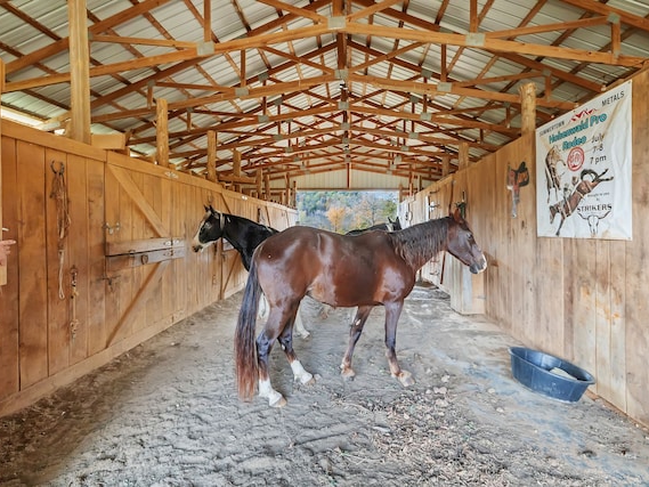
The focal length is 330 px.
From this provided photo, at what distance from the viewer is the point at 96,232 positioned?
3.07 metres

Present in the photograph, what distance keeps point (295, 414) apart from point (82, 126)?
3189 millimetres

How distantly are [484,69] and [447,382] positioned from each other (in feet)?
23.8

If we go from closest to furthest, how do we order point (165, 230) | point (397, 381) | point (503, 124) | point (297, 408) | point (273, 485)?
point (273, 485)
point (297, 408)
point (397, 381)
point (165, 230)
point (503, 124)

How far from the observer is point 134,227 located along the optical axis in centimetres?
367

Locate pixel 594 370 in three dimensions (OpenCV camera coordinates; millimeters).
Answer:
(2116, 990, 2498)

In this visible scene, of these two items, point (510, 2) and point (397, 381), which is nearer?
point (397, 381)

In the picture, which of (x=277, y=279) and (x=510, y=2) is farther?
(x=510, y=2)

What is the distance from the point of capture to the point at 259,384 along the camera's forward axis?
2534 mm

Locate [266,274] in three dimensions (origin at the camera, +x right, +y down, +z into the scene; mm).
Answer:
(-464, 247, 2619)

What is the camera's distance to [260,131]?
12043mm

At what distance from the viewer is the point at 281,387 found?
2705 millimetres

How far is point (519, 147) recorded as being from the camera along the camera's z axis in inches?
145

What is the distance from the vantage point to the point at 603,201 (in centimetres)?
234

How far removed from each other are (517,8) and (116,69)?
20.7 feet

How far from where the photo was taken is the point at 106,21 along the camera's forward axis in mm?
4816

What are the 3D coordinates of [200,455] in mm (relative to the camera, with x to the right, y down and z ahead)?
(-699, 1197, 1848)

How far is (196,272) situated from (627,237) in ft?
17.2

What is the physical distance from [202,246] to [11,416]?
2896 millimetres

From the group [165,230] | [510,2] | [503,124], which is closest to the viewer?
[165,230]

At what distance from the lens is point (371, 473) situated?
169cm

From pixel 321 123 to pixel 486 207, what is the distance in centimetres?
1001

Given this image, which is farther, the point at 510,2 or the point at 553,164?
the point at 510,2
